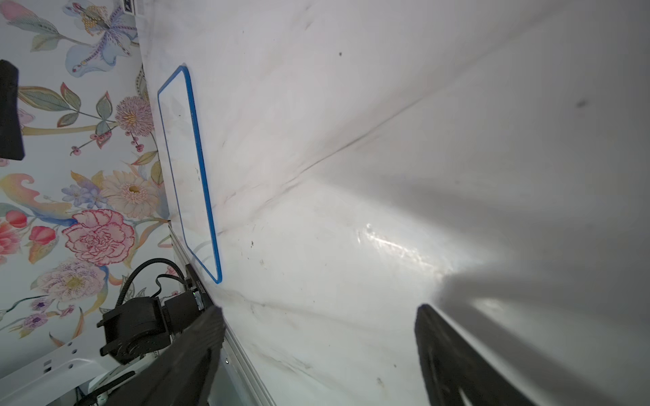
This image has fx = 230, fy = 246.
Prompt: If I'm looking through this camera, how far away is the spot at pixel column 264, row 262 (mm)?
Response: 230 mm

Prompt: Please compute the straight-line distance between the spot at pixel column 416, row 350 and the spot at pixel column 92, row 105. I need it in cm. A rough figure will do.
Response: 75 cm

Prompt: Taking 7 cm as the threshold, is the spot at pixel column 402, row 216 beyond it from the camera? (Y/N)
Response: Y

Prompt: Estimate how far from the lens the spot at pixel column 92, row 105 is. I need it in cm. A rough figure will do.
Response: 52 cm

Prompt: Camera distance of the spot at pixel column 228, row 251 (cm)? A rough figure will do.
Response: 31 cm

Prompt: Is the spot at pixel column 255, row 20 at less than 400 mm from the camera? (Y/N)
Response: Y

